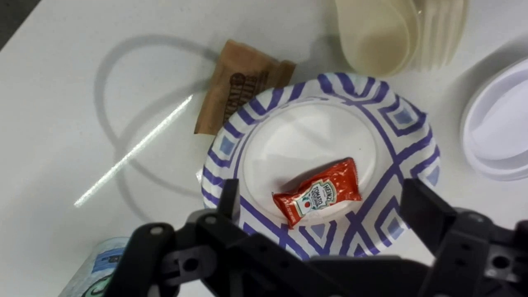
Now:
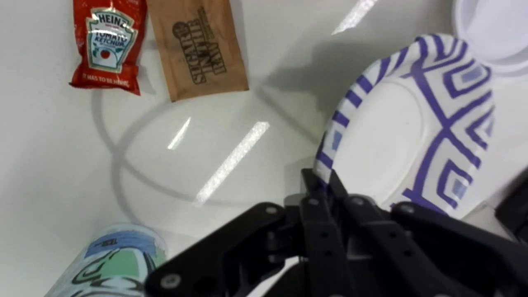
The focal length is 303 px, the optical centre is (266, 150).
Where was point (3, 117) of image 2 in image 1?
[36, 130]
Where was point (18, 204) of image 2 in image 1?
[33, 204]
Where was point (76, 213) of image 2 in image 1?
[84, 220]
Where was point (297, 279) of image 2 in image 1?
on the gripper
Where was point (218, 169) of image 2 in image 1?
hidden
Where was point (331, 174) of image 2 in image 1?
on the gripper
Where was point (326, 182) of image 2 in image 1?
on the gripper
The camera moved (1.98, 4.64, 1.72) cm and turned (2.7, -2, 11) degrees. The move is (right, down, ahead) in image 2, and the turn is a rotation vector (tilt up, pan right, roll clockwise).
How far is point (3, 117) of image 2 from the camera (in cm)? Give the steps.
Same point in image 1: (36, 130)
Lens distortion: small
With the camera's turn undone = (36, 130) rotated by (-2.7, 2, -11) degrees = (54, 187)
Shift in y = 187 - 117 = 70 px
Pixels from centre = 187 - 150 = 37 px
Depth = (focal length * move down - pixels from centre * move ahead) / shift = (303 * 4.64 - 37 * 1.72) / 70 = (1405.92 - 63.64) / 70 = 1342.28 / 70 = 19.2 cm
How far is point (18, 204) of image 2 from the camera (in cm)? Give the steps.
Same point in image 1: (33, 204)
Lens distortion: small
With the camera's turn undone = (33, 204) rotated by (-2.7, 2, -11) degrees = (62, 259)
Shift in y = 259 - 204 = 55 px
Pixels from centre = 259 - 150 = 109 px
Depth = (focal length * move down - pixels from centre * move ahead) / shift = (303 * 4.64 - 109 * 1.72) / 55 = (1405.92 - 187.48) / 55 = 1218.44 / 55 = 22.2 cm
